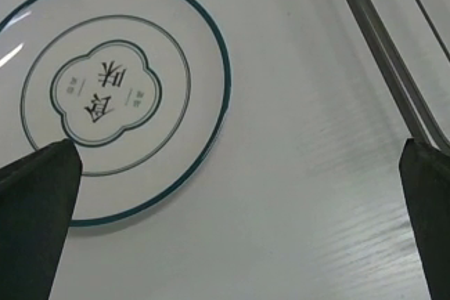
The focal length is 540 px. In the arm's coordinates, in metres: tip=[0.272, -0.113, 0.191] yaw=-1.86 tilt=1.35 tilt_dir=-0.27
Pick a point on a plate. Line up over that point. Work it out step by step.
Plate: pixel (110, 62)
Spot straight below the gripper: (273, 266)
Offset right in the image ~ -0.109 m
Offset up in the image ~ 0.136 m
Image right, in the arm's axes = (cos(yaw), sin(yaw)) = (cos(-1.86), sin(-1.86)) = (-0.285, -0.958)
Image up, in the arm's axes = (-sin(yaw), cos(yaw)) = (0.958, -0.285)
Move = offset right * image right + offset up * image up = -0.109 * (-0.285, -0.958) + 0.136 * (0.958, -0.285) = (0.161, 0.066) m
Target = tip + move = (0.272, -0.113) + (0.161, 0.066) = (0.433, -0.047) m
Length of the move = sqrt(0.161**2 + 0.066**2) = 0.174 m
Lined up before the move (within 0.02 m)? 0.174 >= 0.02, so no
